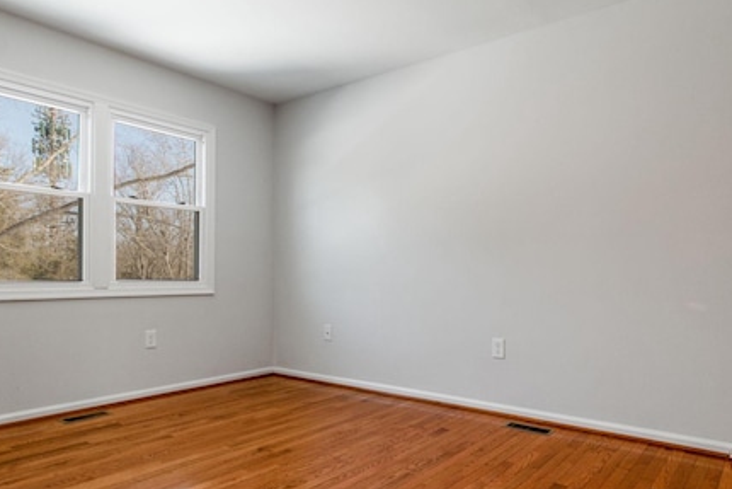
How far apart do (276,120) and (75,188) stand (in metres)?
1.95

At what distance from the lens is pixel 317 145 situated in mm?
4535

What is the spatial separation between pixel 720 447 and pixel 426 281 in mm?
1996

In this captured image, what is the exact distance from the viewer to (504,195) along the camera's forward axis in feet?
11.2

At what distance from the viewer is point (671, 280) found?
2.76 metres

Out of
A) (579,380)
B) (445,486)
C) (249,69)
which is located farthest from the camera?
(249,69)

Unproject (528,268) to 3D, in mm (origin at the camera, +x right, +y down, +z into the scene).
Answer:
(1054, 163, 3270)

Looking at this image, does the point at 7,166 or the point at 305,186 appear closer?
the point at 7,166

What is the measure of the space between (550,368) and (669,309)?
2.51ft

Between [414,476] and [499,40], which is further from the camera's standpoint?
[499,40]

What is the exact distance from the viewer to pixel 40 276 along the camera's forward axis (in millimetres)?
3300

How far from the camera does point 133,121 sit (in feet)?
12.7

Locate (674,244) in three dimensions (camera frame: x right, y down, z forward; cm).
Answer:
(169, 1, 277)

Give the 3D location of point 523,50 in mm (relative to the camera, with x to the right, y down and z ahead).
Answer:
(1024, -1245, 3402)

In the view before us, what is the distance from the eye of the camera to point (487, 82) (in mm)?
3547

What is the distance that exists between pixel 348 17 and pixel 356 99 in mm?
1037

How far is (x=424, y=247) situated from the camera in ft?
12.4

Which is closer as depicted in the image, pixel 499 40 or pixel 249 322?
pixel 499 40

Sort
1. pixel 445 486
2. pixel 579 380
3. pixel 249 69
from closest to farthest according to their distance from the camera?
pixel 445 486 < pixel 579 380 < pixel 249 69

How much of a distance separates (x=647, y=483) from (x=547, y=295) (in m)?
1.24

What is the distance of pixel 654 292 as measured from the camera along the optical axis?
281 cm

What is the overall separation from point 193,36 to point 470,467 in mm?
3177

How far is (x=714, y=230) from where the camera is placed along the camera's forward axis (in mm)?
2662
